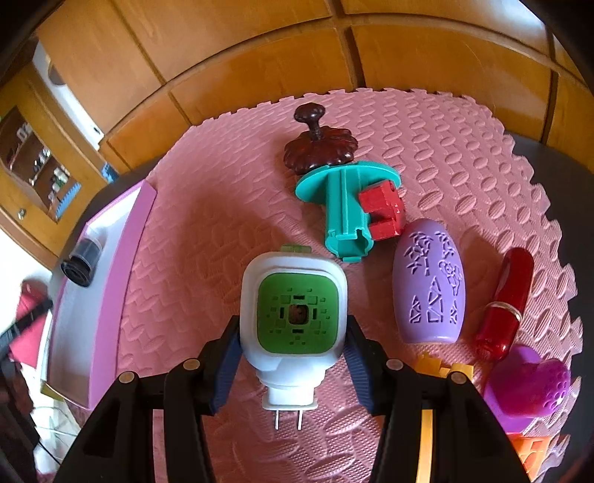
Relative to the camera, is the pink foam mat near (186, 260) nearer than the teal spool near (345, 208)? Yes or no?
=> No.
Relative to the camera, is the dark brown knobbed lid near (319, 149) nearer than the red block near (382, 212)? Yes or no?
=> No.
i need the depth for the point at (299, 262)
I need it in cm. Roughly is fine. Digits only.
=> 10
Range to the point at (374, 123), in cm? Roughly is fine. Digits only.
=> 22
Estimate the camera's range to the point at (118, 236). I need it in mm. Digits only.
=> 263
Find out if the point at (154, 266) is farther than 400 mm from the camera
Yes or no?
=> No.
